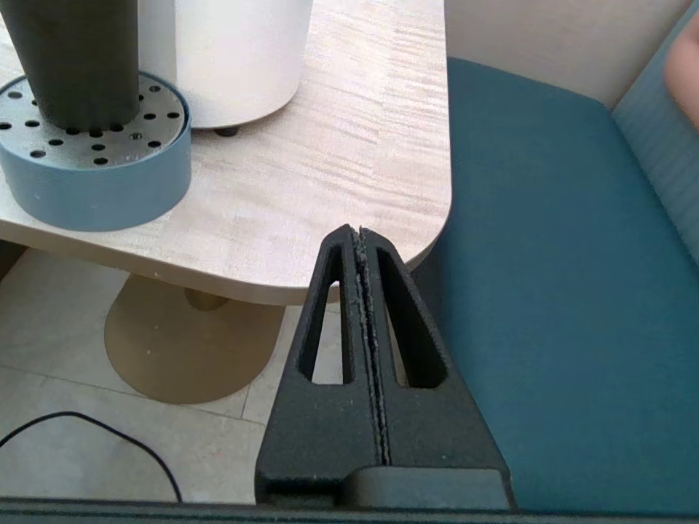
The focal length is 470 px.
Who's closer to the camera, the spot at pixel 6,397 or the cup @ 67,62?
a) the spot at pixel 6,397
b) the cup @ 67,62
b
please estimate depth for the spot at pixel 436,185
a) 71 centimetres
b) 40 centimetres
b
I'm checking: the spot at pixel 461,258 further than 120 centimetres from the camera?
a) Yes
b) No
b
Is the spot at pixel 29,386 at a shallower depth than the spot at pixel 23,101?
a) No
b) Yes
a
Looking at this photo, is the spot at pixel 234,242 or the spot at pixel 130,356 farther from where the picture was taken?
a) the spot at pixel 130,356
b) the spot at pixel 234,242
a
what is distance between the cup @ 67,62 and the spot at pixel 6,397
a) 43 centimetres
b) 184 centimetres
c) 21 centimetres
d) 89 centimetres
d
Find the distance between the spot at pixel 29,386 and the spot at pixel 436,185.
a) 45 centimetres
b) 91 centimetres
b
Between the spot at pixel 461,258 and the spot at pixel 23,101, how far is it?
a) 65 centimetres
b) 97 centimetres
a
